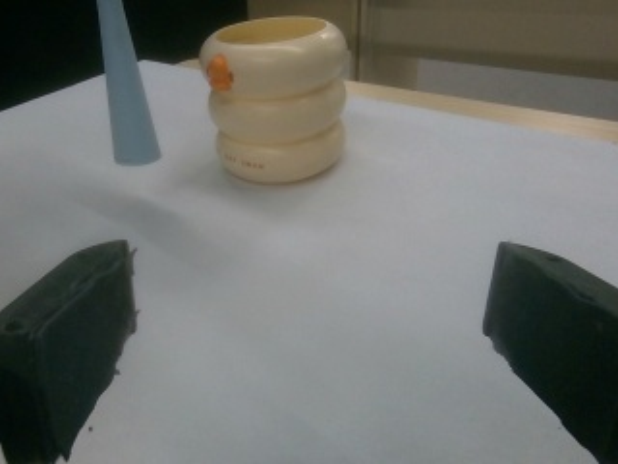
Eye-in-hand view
the tapered blue handle at (126, 91) or point (429, 134) in front	tapered blue handle at (126, 91)
the holder at (277, 95) range from camera (centimetres)	27
depth at point (31, 439) (centimetres)	6
point (603, 258) depth value (centimetres)	25
point (456, 424) distance from viewpoint (centimetres)	17
